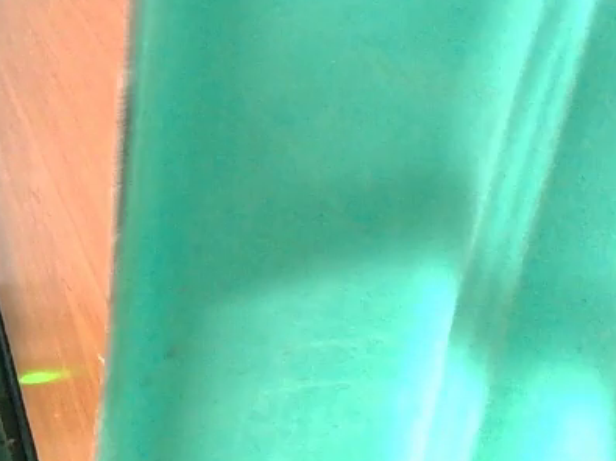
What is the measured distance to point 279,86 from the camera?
12.0cm

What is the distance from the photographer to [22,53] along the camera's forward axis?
1.283 feet

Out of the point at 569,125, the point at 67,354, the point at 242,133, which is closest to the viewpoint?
the point at 569,125

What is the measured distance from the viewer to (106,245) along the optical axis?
0.884 ft

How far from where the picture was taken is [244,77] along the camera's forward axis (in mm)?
121

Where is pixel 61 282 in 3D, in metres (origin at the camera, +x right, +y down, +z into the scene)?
(-0.134, 0.028, 0.327)

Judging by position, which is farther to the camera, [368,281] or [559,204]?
[368,281]

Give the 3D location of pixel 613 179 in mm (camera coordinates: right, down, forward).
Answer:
(48, -8, 96)

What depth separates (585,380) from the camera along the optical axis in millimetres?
100

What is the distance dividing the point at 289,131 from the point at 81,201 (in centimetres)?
20.7

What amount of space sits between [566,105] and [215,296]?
7.4 centimetres

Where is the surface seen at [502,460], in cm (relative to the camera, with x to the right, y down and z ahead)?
(3.5, 4.2, 11.1)

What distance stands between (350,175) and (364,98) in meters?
0.015

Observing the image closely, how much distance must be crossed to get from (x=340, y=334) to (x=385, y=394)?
16 millimetres

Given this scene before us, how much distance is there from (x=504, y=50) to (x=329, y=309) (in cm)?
5.9

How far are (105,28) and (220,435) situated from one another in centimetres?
20.8

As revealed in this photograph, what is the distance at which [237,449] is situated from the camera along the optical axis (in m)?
0.126

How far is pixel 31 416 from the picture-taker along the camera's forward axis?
0.384m

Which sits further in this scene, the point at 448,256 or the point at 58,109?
the point at 58,109

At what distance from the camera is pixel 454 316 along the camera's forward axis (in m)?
0.120

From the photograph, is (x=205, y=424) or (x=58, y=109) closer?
(x=205, y=424)

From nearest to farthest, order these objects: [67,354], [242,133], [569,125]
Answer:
[569,125]
[242,133]
[67,354]

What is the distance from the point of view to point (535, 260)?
4.17 inches
